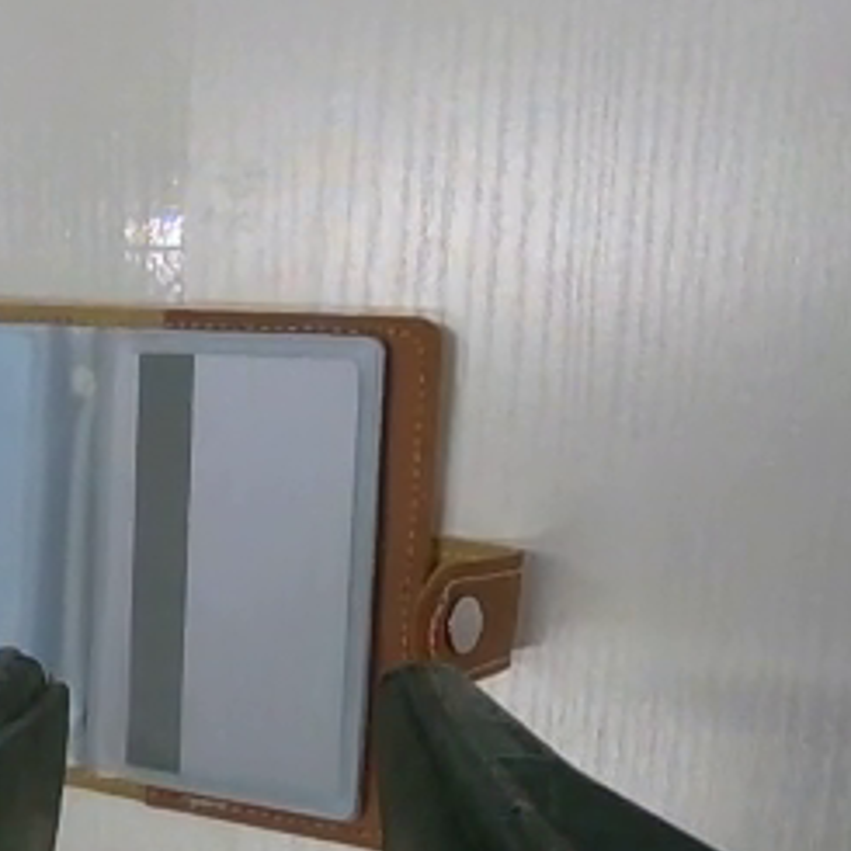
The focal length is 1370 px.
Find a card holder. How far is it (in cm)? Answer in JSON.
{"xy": [164, 501], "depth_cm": 28.2}
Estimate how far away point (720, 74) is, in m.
0.239
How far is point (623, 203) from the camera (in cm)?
24.7
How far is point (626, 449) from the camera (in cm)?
24.9
